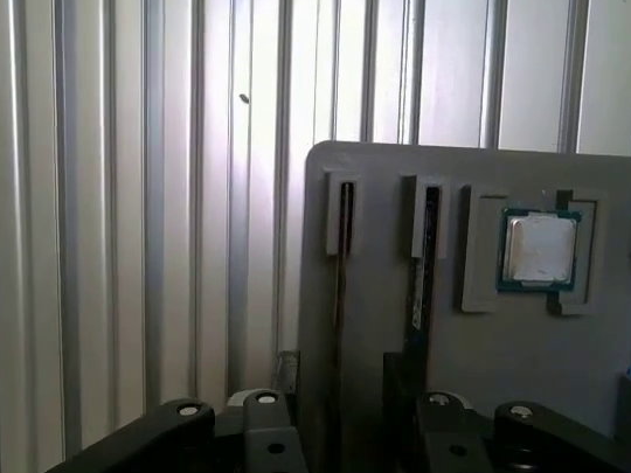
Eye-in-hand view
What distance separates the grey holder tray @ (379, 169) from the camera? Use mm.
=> It's about 210 mm away.
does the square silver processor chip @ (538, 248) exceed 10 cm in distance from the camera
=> Yep.
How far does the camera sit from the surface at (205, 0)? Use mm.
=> 209 mm from the camera.
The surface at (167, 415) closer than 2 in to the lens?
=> Nope.
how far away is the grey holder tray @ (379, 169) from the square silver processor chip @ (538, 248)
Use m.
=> Approximately 0.079 m.
